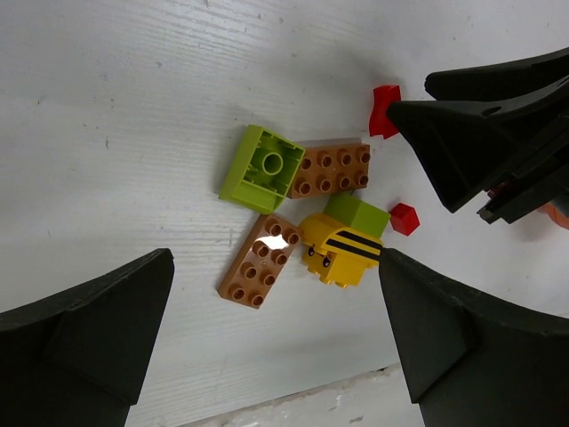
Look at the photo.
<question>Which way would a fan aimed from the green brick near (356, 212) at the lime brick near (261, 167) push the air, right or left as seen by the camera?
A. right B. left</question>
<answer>B. left</answer>
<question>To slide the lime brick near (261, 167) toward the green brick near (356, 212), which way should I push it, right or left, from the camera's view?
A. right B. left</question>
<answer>A. right</answer>
